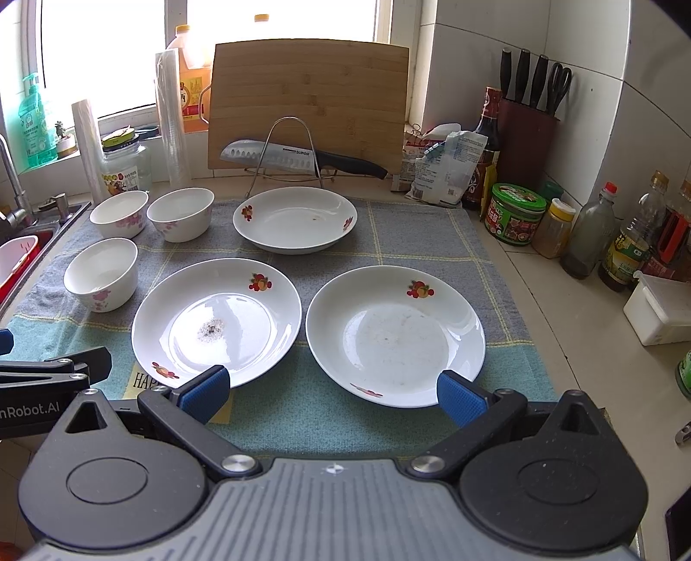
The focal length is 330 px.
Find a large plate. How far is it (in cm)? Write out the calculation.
Position in the image: (385, 328)
Opposite edges: (311, 302), (479, 369)
Apparent span = √((479 − 311)² + (369 − 302)²) = 181 px
Physical span ≈ 18.2 cm
Distance from the camera = focal length × physical span / apparent span = 330 × 18.2 / 181 = 33.2 cm
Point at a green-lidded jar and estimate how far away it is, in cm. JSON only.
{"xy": [517, 209], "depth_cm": 46.0}
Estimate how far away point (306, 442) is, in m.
0.26
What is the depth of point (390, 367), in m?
0.31
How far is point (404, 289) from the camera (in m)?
0.38
